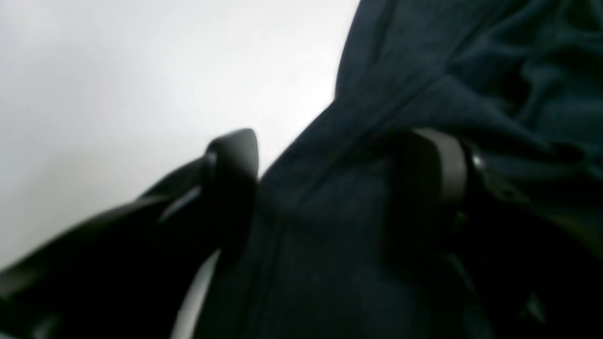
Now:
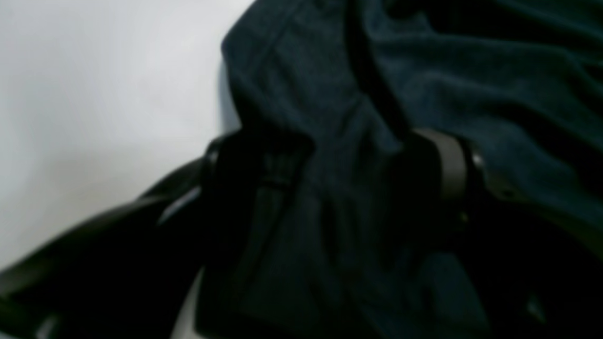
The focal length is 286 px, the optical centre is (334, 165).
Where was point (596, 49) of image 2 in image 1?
out of view
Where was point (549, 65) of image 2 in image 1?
out of view
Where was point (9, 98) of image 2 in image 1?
out of view
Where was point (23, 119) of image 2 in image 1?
out of view
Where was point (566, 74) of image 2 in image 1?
out of view
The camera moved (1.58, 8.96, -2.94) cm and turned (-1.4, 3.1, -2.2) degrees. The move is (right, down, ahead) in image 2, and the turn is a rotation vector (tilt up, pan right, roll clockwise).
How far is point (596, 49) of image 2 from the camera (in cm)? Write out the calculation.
Same point in image 1: out of view, so can't triangulate
Depth by eye ≈ 13.7 cm
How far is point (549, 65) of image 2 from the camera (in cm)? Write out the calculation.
Same point in image 1: out of view, so can't triangulate
Depth by eye ≈ 13.1 cm
